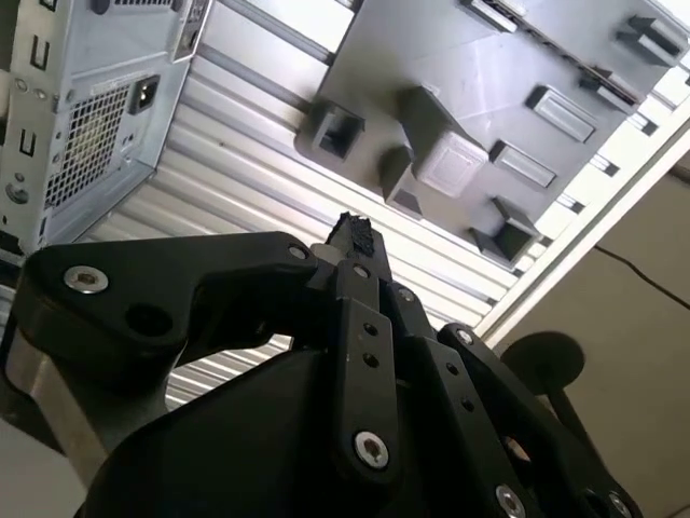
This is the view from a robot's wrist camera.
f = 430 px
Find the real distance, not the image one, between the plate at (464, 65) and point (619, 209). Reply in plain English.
My estimate is 7.7 in.
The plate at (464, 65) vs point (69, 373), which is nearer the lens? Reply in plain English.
Pretty sure it's point (69, 373).
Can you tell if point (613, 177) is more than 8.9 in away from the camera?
yes
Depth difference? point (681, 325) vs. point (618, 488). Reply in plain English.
It's 56.8 in deeper.
